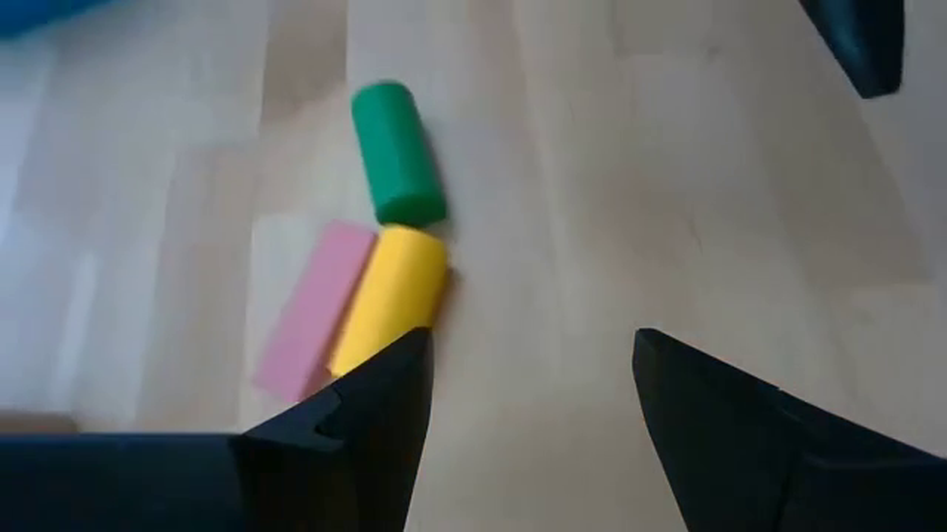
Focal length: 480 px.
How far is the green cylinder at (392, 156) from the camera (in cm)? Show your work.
Real span ≈ 2.8 cm
Endpoints: (365, 165), (429, 146)
Span in the image = √((429 − 365)² + (165 − 146)²) = 67 px
Distance = focal length × real span / span in the image = 480 × 2.8 / 67 = 20.1 cm
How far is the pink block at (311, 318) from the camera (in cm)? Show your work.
Real span ≈ 7.5 cm
Endpoints: (280, 398), (350, 224)
Span in the image = √((350 − 280)² + (398 − 224)²) = 188 px
Distance = focal length × real span / span in the image = 480 × 7.5 / 188 = 19.1 cm
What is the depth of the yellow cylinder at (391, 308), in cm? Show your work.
Real span ≈ 3.1 cm
Endpoints: (356, 294), (431, 325)
Span in the image = √((431 − 356)² + (325 − 294)²) = 81 px
Distance = focal length × real span / span in the image = 480 × 3.1 / 81 = 18.4 cm
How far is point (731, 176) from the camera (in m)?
0.20
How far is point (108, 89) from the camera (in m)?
0.28
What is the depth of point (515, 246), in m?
0.20
